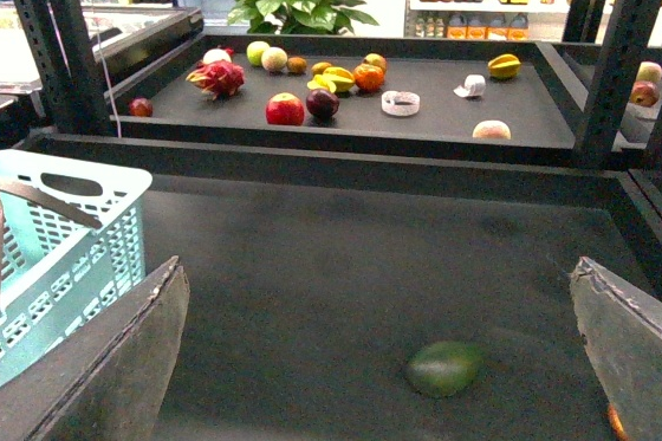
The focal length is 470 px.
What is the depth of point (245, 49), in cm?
162.5
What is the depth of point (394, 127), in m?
1.13
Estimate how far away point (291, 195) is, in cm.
90.0
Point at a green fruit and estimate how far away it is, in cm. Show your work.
Location: (445, 368)
Endpoints: (410, 385), (481, 349)
Size in the image = √((481 − 410)² + (385 − 349)²) = 80 px
Physical size ≈ 9.5 cm
Distance = focal length × physical size / size in the image = 470 × 9.5 / 80 = 55.8 cm
